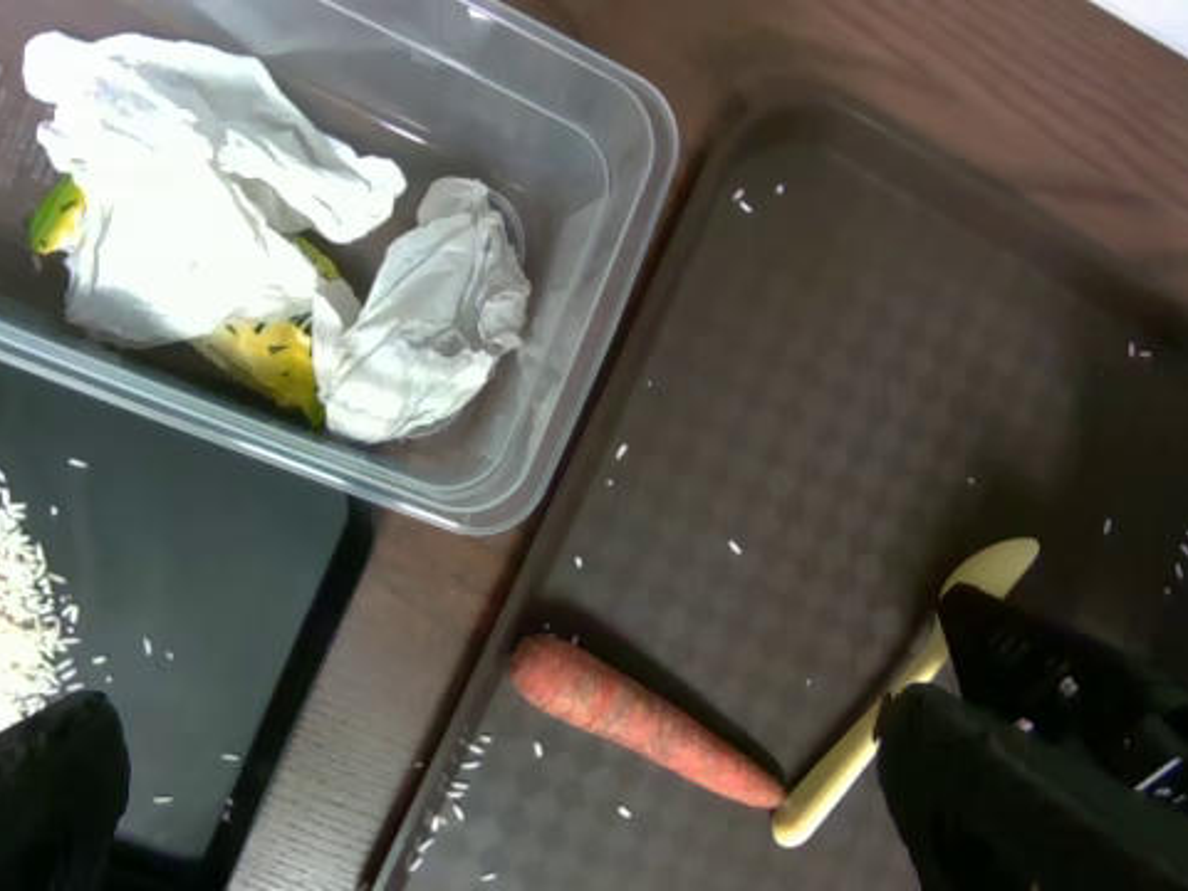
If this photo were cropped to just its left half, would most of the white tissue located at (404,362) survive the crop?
Yes
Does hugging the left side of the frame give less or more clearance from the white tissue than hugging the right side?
Less
